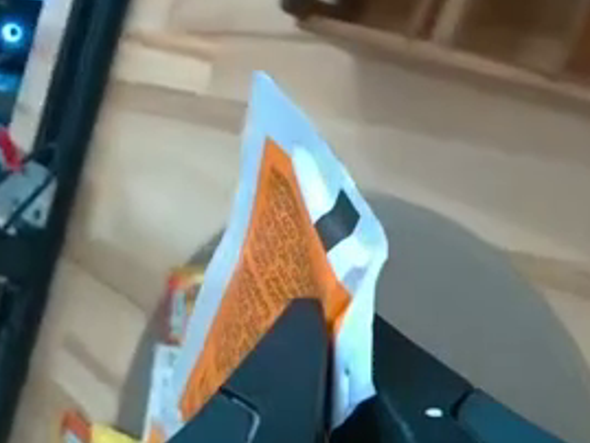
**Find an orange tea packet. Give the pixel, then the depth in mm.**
(279, 266), 117 mm

